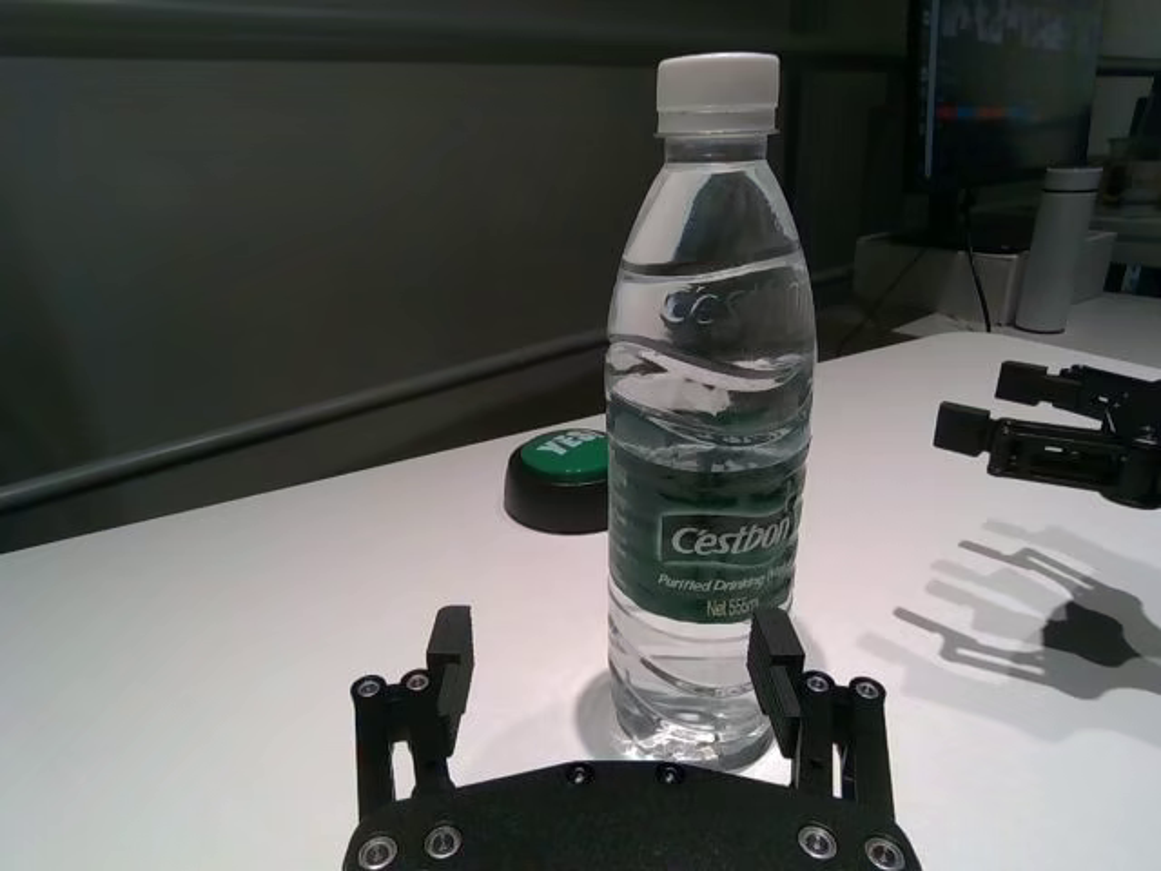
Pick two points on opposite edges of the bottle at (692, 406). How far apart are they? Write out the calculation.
True size: about 6.0 cm
Opposite edges: (608, 400), (807, 416)
Apparent size = sqrt((807 - 608)^2 + (416 - 400)^2) = 200 px
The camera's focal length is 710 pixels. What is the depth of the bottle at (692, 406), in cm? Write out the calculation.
Depth = focal length * true size / apparent size = 710 * 6.0 / 200 = 21.3 cm
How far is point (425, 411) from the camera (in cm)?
107.3
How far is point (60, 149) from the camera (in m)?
0.716
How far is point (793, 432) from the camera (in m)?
0.211
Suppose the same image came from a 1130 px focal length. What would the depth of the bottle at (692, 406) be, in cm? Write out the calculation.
Depth = focal length * true size / apparent size = 1130 * 6.0 / 200 = 33.9 cm
